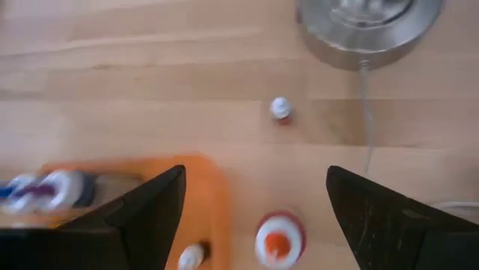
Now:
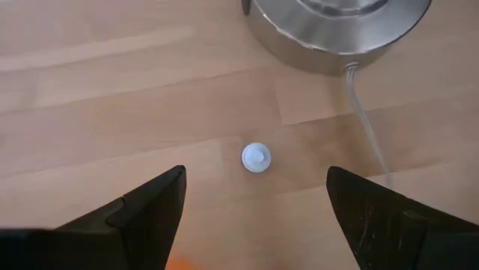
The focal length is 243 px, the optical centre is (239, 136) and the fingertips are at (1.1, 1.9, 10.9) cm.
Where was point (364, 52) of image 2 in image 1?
[376, 52]
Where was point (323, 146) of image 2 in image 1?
[331, 118]
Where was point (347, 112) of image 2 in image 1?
[357, 97]
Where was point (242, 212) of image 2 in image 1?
[265, 152]
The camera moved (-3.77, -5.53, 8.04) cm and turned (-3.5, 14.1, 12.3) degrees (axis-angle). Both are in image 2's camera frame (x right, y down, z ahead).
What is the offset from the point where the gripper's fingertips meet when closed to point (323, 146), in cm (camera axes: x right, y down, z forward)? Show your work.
In image 1: (331, 118)
Lens distortion: small
Without the rotation = (331, 118) rotated by (3.5, -14.1, -12.3) degrees = (261, 92)
Shift in x = 261 - 323 = -62 px
Pixels from centre = 261 - 239 = 22 px
Depth = (focal length * move right - pixels from centre * move ahead) / shift = (243 * (-3.77) - 22 * 8.04) / (-62) = (-916.11 - 176.88) / (-62) = -1092.99 / (-62) = 17.6 cm
Right of the camera = (x - centre x) * depth / focal length = (323 - 239) * 17.6 / 243 = 6.1 cm
Down from the camera = (y - centre y) * depth / focal length = (146 - 136) * 17.6 / 243 = 0.7 cm
Offset = (right, down, depth) - fingertips = (6.1, 0.7, 17.6) - (1.1, 1.9, 10.9) = (5.0, -1.2, 6.7) cm
If I closed now, would that point be between the fingertips? no
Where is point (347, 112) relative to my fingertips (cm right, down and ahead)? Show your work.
In image 1: (357, 97)
Lens distortion: small
Without the rotation = (357, 97) rotated by (3.5, -14.1, -12.3) degrees = (280, 69)
Shift in x = 280 - 347 = -67 px
Pixels from centre = 280 - 239 = 41 px
Depth = (focal length * move right - pixels from centre * move ahead) / shift = (243 * (-3.77) - 41 * 8.04) / (-67) = (-916.11 - 329.64) / (-67) = -1245.75 / (-67) = 18.6 cm
Right of the camera = (x - centre x) * depth / focal length = (347 - 239) * 18.6 / 243 = 8.3 cm
Down from the camera = (y - centre y) * depth / focal length = (112 - 136) * 18.6 / 243 = -1.8 cm
Offset = (right, down, depth) - fingertips = (8.3, -1.8, 18.6) - (1.1, 1.9, 10.9) = (7.2, -3.7, 7.7) cm
If I closed now, would that point be between the fingertips? no
